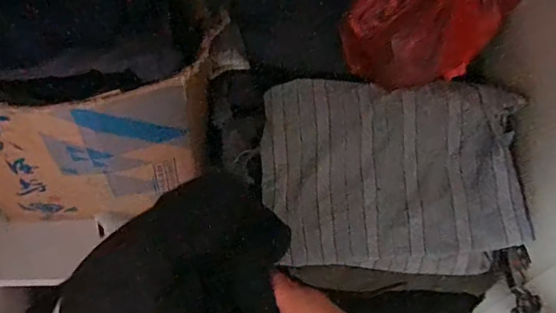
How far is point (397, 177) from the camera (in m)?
0.599
